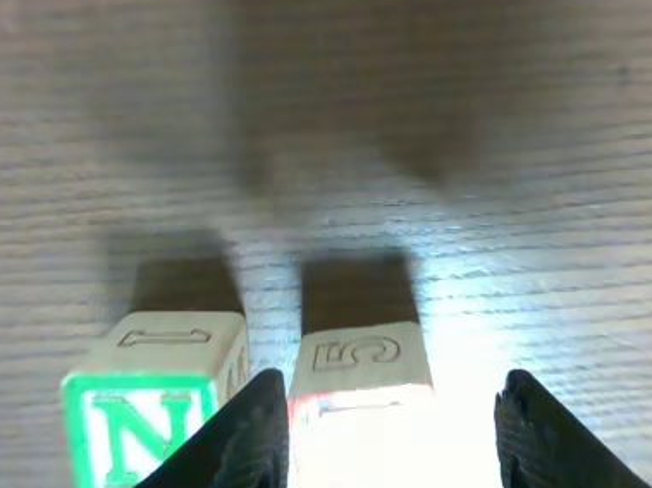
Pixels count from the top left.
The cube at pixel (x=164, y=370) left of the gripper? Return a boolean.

true

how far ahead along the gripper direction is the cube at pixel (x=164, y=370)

14 mm

